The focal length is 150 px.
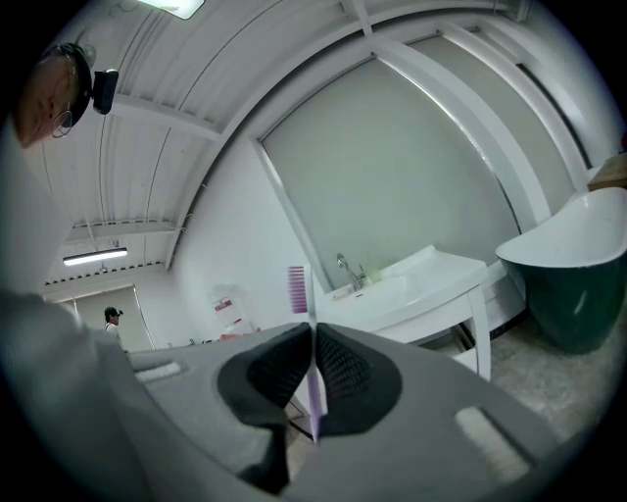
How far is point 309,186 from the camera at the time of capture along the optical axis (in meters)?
1.185

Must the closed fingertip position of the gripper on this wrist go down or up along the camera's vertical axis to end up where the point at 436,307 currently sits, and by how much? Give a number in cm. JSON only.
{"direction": "down", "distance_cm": 12.1}

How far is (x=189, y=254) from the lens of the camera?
6.926 feet

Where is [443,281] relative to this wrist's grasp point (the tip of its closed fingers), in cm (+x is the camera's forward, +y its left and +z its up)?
(29.4, -43.7, -5.4)

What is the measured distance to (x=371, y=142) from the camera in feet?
3.059

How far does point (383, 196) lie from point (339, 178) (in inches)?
14.15

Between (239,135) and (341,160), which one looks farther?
(239,135)

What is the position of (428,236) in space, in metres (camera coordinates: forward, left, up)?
(0.852, -0.761, 0.089)

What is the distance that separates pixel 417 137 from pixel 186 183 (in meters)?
2.647

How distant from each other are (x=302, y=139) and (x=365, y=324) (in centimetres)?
146.8

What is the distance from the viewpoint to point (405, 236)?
0.920 meters

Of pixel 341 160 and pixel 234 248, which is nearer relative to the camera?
pixel 341 160

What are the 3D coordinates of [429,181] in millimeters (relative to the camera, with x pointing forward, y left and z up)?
(807, -777, 463)

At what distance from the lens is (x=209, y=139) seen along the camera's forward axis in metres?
1.222

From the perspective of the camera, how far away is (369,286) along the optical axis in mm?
838

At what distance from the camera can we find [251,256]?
1.339 meters

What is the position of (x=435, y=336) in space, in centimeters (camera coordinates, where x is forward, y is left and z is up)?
(58.1, -62.9, -45.4)

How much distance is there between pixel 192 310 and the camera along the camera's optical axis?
2456 millimetres

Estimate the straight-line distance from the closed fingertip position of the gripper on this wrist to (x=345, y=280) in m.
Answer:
1.067

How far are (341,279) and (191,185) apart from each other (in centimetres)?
220.3

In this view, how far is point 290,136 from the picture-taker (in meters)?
1.211

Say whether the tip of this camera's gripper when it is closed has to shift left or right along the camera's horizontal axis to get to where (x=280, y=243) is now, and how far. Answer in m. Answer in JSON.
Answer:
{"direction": "left", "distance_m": 0.268}

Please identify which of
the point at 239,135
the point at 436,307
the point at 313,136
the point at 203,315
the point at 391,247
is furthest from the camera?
the point at 203,315

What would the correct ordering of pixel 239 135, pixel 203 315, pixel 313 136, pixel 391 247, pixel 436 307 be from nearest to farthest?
pixel 436 307
pixel 391 247
pixel 313 136
pixel 239 135
pixel 203 315

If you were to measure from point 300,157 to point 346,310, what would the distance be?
127.1 centimetres

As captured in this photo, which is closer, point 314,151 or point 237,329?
point 314,151

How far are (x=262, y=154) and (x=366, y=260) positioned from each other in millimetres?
1395
